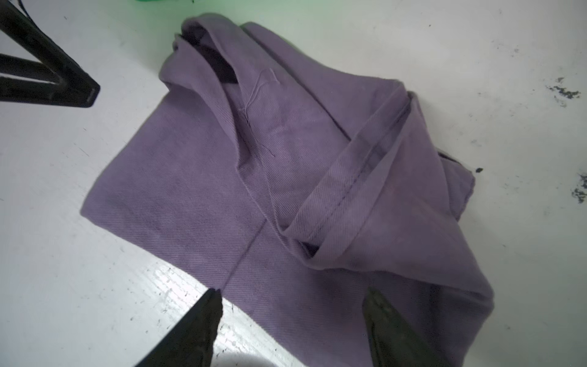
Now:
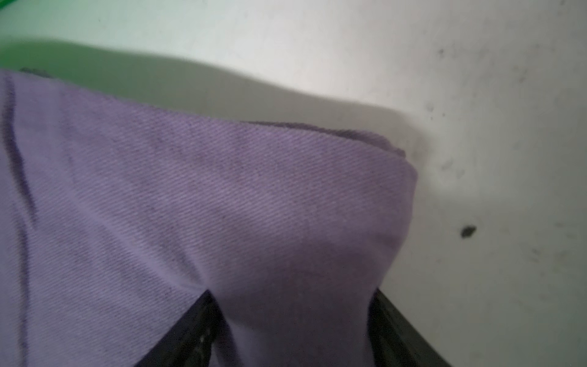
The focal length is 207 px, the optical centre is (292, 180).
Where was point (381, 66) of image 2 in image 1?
[452, 95]
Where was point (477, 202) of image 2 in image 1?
[485, 161]
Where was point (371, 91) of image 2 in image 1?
[446, 103]
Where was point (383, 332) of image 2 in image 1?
on the gripper
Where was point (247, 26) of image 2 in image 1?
[391, 56]
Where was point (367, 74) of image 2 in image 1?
[446, 96]
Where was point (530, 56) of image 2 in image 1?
[516, 110]
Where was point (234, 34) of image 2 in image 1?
[384, 57]
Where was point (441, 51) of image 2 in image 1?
[480, 97]
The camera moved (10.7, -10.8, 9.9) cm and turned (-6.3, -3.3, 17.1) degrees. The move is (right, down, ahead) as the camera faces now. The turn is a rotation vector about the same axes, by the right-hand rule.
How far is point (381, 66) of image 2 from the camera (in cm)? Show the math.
Match in image 1: (452, 95)
Lens distortion: small, but non-square pixels can throw off triangulation
Estimated depth: about 10.5 cm
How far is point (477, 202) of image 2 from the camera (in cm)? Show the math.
Match in image 1: (485, 161)
Lens distortion: small
With the camera's turn undone = (485, 161) rotated by (6.3, 3.3, -17.1) degrees = (496, 73)
Parallax in y = 73 - 202 = -129 px
Pixels from centre = 73 - 180 = -107 px
Depth = (focal length * move down - pixels from centre * move ahead) / parallax = (207 * (-10.8) - (-107) * 9.9) / (-129) = (-2235.6 - (-1059.3)) / (-129) = -1176.3 / (-129) = 9.1 cm
